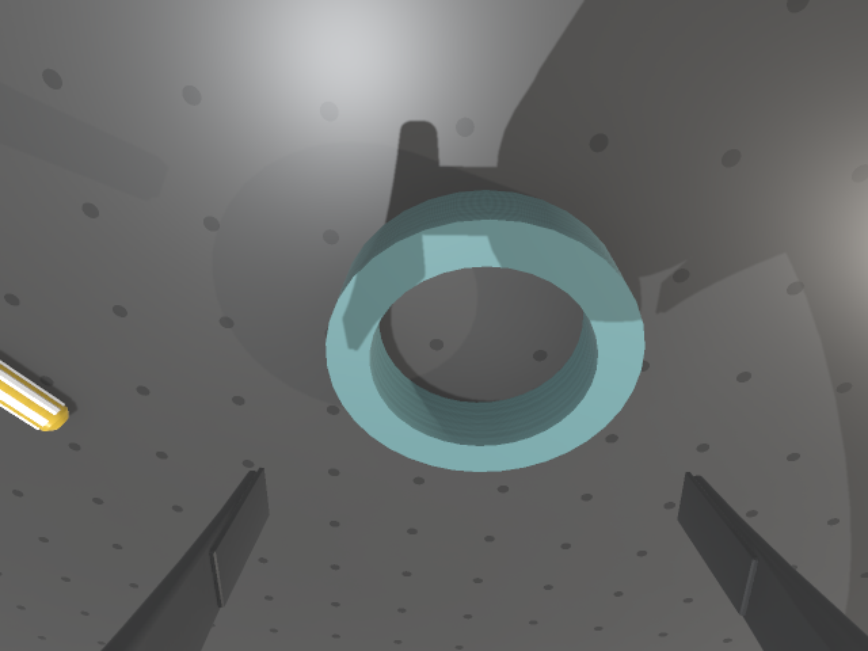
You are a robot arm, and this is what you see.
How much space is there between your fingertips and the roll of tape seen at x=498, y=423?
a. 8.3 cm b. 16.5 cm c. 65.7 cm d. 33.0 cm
a
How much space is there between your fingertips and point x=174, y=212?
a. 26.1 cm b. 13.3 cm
b
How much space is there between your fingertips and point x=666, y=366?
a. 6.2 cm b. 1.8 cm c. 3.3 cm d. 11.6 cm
d
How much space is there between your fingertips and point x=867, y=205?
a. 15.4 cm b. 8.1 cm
a
